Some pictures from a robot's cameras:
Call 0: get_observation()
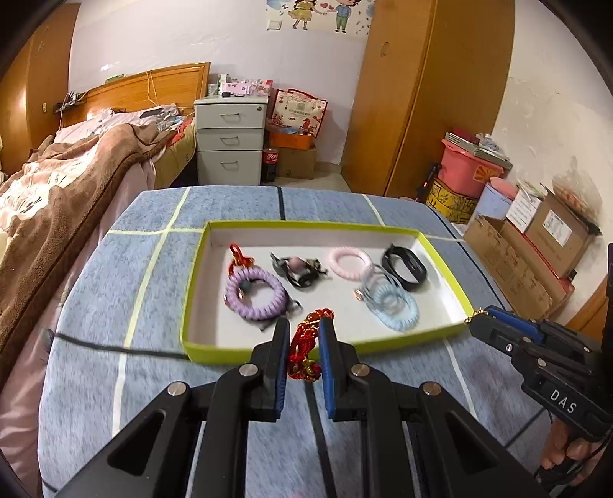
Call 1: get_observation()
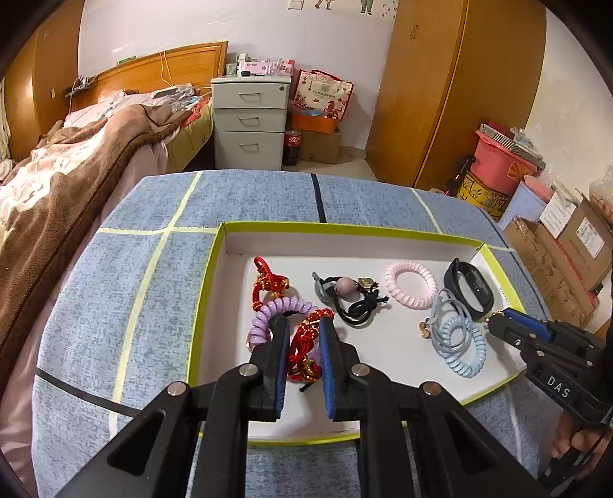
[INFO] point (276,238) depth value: 19 centimeters.
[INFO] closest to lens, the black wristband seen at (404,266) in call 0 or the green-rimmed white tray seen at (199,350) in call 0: The green-rimmed white tray.
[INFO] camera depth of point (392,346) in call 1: 15 centimeters.
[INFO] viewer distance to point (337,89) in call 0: 133 centimeters.
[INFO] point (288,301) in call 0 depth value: 21 centimeters.
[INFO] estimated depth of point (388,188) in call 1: 30 centimeters.
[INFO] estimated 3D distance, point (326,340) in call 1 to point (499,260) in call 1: 31 centimeters.
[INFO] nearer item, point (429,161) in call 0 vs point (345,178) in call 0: Point (429,161) in call 0.
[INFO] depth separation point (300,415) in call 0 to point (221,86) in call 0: 100 centimeters.
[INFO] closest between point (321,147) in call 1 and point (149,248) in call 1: Point (149,248) in call 1.
